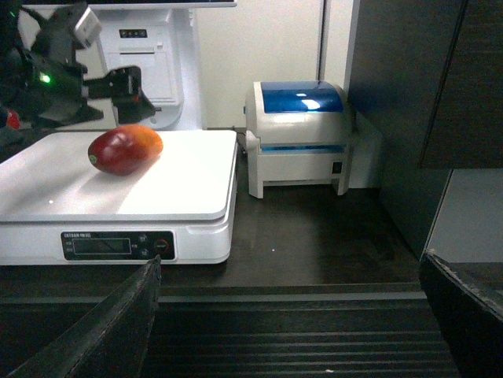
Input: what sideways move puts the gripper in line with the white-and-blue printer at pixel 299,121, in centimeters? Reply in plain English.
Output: Measured left/right from the fingertips, the white-and-blue printer at pixel 299,121 sits 5.2cm to the right.
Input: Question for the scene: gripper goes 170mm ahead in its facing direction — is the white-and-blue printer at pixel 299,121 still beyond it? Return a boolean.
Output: true
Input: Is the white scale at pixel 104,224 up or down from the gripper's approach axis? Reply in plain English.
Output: In the gripper's frame, the vertical direction toward the white scale at pixel 104,224 is down.
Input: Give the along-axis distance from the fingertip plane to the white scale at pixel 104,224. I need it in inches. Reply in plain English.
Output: The gripper's remaining advance to be level with the white scale at pixel 104,224 is 8.5in.
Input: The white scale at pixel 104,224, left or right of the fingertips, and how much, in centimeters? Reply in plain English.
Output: The arm's lateral step to align the jaws with the white scale at pixel 104,224 is 18.5cm to the left.
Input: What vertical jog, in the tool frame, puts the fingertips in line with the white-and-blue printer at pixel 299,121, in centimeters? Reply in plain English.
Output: The up/down move of the end effector in its own frame that lines it up with the white-and-blue printer at pixel 299,121 is 7.6cm down.
